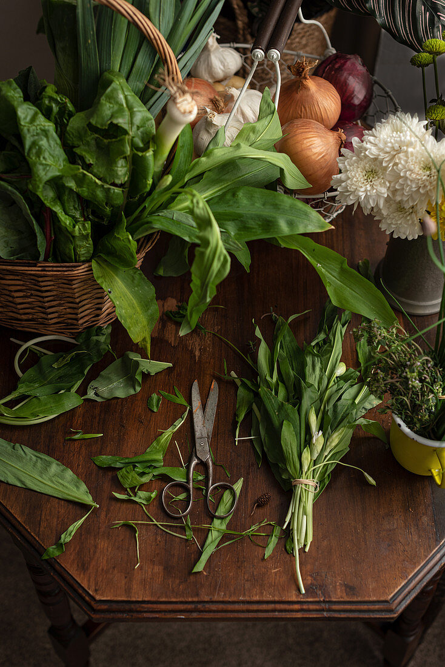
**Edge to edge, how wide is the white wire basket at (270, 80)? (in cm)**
26.4cm

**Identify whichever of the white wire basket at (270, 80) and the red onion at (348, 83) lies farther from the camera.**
the white wire basket

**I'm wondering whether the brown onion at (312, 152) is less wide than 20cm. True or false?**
true

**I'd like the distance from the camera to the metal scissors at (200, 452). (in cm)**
97.4cm

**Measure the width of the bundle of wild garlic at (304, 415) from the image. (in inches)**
6.4in

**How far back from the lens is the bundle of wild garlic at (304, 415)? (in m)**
0.980m

